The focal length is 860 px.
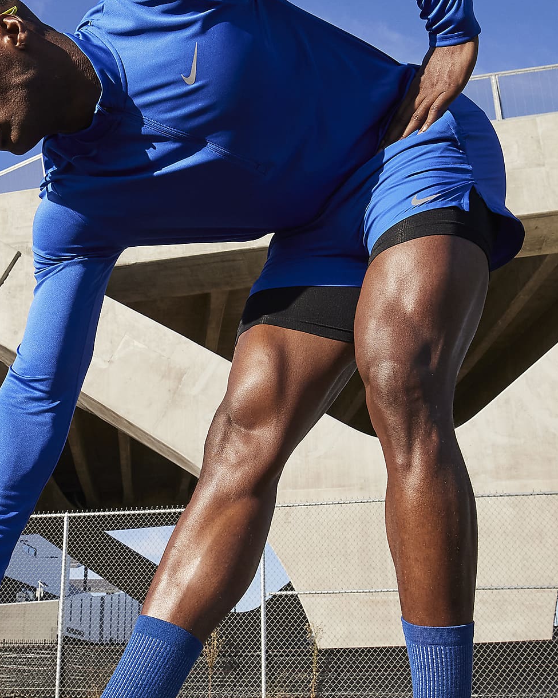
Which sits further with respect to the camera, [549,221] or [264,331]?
[549,221]

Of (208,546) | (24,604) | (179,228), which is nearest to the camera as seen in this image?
(208,546)

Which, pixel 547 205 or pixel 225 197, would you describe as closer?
pixel 225 197

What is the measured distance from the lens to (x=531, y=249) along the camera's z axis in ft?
44.4

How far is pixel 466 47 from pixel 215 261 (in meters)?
11.1

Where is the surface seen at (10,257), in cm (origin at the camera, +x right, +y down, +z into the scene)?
(-391, -132, 1240)

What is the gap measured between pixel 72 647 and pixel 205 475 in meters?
10.7

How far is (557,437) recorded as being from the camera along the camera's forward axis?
10890mm

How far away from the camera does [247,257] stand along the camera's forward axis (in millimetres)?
12952

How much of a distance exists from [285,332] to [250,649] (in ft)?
36.4

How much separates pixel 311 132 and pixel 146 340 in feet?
32.7

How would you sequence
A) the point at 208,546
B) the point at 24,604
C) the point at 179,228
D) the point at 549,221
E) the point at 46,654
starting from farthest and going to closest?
the point at 24,604 → the point at 549,221 → the point at 46,654 → the point at 179,228 → the point at 208,546

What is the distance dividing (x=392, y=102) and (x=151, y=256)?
11.3m

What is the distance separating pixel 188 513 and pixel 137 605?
55.9 ft

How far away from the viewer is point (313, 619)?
34.3 feet

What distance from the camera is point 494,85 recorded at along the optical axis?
44.7 feet

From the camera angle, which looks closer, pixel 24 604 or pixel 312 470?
pixel 312 470

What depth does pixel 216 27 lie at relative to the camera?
186 cm

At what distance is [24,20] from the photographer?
5.85 feet

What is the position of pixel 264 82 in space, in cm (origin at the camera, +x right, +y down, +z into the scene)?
(-3, -58, 189)

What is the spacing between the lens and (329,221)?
2.10 m

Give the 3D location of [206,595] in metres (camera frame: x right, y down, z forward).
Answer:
(-0.14, 0.49, 1.69)

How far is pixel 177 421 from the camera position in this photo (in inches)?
450
